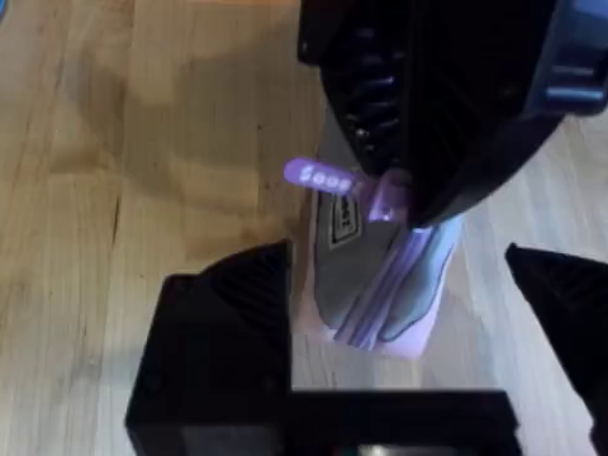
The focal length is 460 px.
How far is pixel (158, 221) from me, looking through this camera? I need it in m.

0.295

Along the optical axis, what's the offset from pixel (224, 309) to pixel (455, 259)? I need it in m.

0.164

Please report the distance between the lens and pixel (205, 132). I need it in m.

0.320

